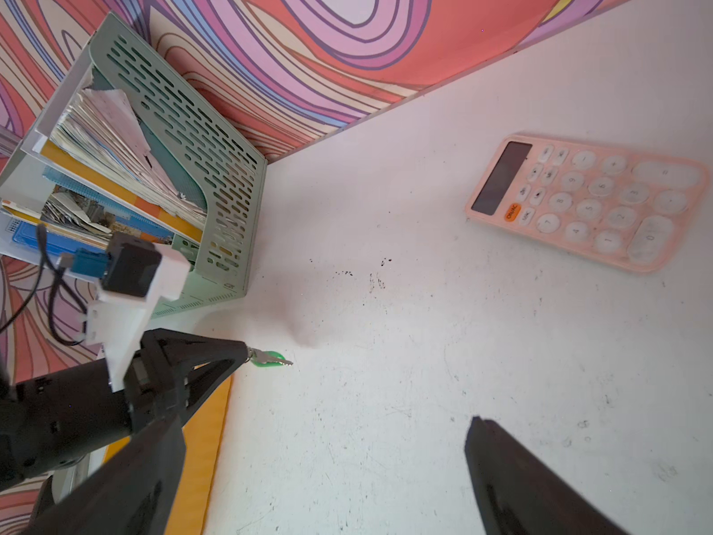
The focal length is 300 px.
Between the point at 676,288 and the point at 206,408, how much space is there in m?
0.445

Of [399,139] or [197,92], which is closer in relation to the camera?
[399,139]

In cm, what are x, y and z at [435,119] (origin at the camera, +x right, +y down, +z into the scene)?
(9.8, -17.5, 39.0)

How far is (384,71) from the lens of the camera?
426 millimetres

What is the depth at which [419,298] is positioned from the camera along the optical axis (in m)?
0.311

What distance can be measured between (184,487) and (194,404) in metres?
0.138

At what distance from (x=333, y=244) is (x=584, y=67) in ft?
1.016

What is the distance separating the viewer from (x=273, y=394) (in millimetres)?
355

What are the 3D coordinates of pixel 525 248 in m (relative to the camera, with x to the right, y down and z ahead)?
(0.147, -0.015, 0.280)

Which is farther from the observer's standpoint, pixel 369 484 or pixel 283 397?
pixel 283 397

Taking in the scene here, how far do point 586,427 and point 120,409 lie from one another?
32.7cm

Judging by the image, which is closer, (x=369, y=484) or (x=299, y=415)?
(x=369, y=484)

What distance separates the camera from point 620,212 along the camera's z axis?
0.246 metres

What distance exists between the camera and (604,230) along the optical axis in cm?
24.7

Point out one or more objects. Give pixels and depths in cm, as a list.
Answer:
- calculator (587, 199): 25.8 cm

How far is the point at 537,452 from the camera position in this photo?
0.226 metres

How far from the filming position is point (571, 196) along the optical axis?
26.5 centimetres

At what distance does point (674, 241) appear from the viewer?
228mm
